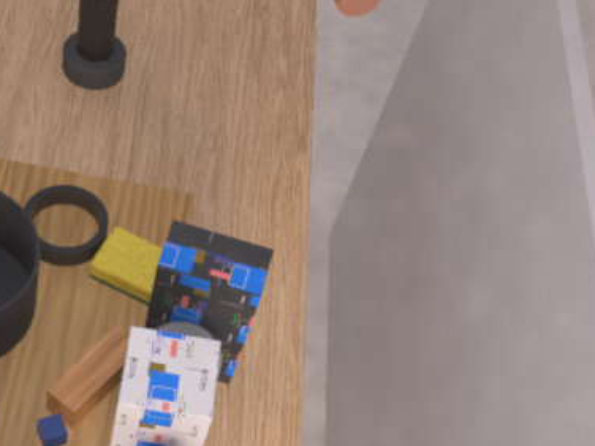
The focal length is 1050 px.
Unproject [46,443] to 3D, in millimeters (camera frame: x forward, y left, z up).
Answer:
(973, 239, -210)

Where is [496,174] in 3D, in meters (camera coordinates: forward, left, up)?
(1.234, -0.225, 0.054)

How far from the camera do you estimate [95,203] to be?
45.08 inches

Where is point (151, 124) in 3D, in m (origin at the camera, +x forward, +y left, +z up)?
(1.268, 0.177, 0.120)

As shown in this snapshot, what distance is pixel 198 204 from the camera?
1210 millimetres

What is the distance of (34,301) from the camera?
103.7 centimetres

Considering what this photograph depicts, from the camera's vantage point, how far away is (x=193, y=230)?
0.973 meters

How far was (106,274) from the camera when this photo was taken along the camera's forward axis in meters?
1.095

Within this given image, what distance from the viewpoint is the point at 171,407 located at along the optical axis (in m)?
0.818

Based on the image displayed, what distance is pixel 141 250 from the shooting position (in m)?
1.117

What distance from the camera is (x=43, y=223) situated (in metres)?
1.142

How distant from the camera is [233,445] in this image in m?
1.037

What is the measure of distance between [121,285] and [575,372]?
46.2 cm
